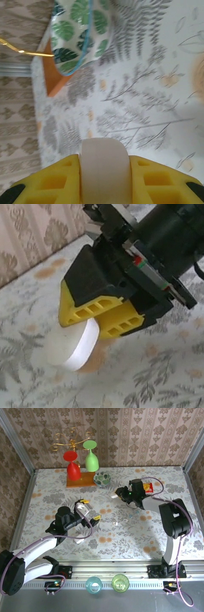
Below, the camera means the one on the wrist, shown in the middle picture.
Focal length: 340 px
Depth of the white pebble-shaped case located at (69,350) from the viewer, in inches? Around 11.6 in.
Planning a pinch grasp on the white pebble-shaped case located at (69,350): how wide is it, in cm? Around 4.9 cm.
